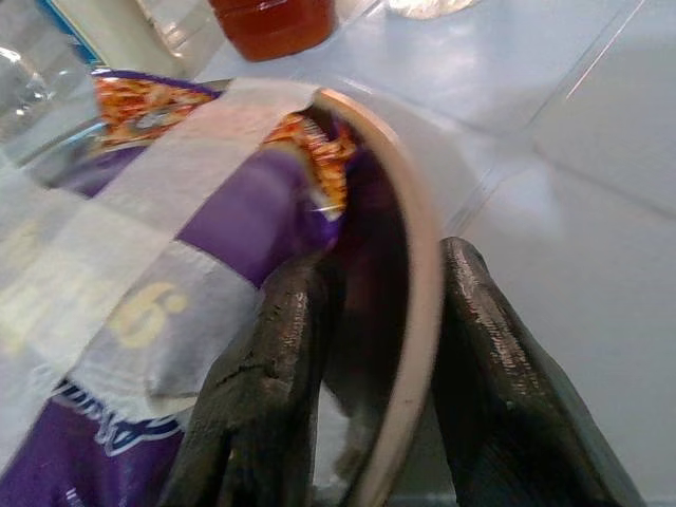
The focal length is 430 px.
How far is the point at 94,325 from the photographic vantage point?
0.282 ft

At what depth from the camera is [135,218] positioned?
0.10m

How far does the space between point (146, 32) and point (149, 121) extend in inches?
4.02

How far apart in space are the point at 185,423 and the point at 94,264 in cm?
4.2

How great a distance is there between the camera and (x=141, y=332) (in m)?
0.08

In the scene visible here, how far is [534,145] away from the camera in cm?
12.9

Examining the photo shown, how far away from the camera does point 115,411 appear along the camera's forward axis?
8.0 centimetres

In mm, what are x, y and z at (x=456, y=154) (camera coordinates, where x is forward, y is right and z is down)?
(137, 38, -30)

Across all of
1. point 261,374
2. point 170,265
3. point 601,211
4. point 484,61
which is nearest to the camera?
point 261,374

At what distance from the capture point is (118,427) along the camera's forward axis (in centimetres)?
8.0

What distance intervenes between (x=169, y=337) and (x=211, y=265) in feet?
0.05

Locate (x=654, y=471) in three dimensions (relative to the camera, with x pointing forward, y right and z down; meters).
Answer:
(0.073, 0.054, 0.038)

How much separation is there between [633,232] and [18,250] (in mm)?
151

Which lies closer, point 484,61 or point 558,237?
point 558,237

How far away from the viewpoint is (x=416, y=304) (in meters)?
0.07

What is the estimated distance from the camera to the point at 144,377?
80 mm

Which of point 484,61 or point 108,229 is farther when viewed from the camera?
point 484,61

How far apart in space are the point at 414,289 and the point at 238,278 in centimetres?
3.6

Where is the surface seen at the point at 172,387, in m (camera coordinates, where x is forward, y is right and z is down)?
(0.080, -0.031, 0.026)

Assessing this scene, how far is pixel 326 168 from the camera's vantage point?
0.11m

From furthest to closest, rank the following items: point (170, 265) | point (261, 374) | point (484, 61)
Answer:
1. point (484, 61)
2. point (170, 265)
3. point (261, 374)

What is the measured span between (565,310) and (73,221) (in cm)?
11.8
